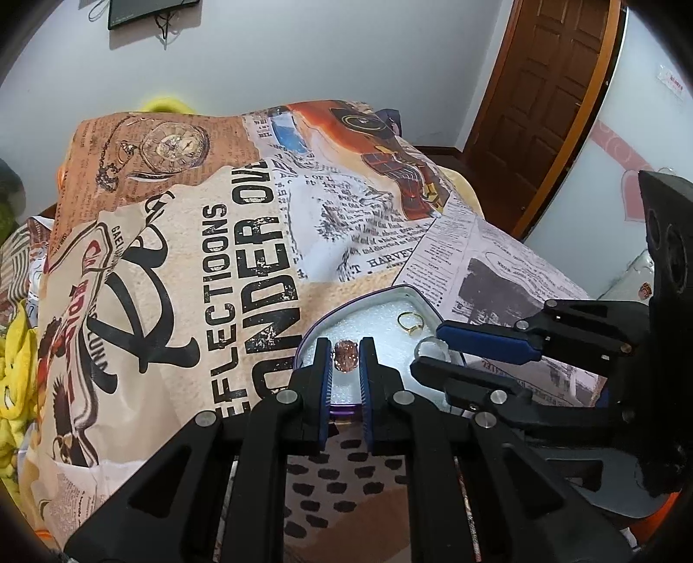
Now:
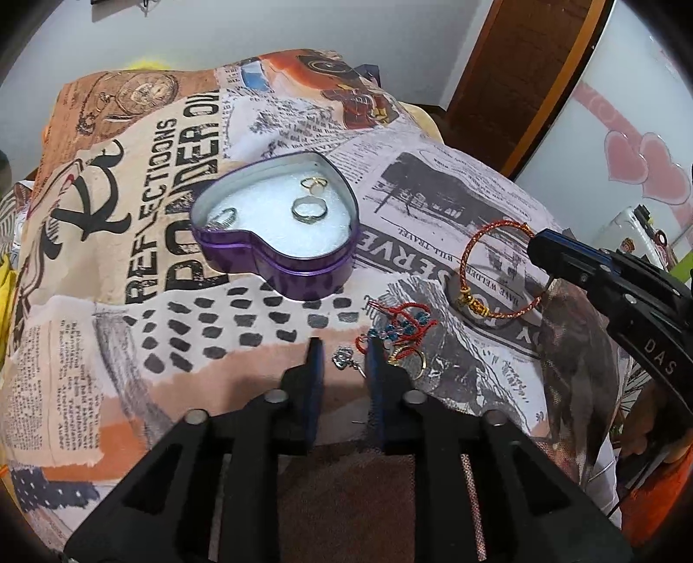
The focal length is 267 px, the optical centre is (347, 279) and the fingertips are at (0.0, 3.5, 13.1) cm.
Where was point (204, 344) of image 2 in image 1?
[334, 500]
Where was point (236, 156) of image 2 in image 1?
[313, 274]
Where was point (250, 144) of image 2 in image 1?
[325, 257]
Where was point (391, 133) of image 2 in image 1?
[451, 225]
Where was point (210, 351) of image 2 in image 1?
[340, 505]
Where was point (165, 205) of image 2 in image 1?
[243, 341]
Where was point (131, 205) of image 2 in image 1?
[193, 327]
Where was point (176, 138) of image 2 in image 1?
[231, 235]
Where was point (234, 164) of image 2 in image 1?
[314, 286]
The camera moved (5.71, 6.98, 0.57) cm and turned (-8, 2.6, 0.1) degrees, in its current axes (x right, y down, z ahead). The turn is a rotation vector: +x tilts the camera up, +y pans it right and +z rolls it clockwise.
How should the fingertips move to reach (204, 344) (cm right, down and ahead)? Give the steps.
In image 1: (334, 500)
Lens distortion: too large to triangulate
Estimated depth ~ 11.4 cm
Right of the camera ~ -7.0 cm
Down from the camera ~ 3.2 cm
Offset = (right, down, depth) - fingertips = (-7.0, 3.2, 11.4) - (0.0, 3.5, 13.1) = (-7.0, -0.3, -1.7) cm
Would closing now pinch that exact spot? no
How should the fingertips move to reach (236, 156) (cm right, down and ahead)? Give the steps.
In image 1: (313, 274)
Lens distortion: too large to triangulate
Estimated depth ~ 18.9 cm
Right of the camera ~ -9.1 cm
Down from the camera ~ -10.1 cm
Offset = (right, down, depth) - fingertips = (-9.1, -10.1, 18.9) - (0.0, 3.5, 13.1) = (-9.1, -13.6, 5.8) cm
Would closing now pinch that exact spot? no
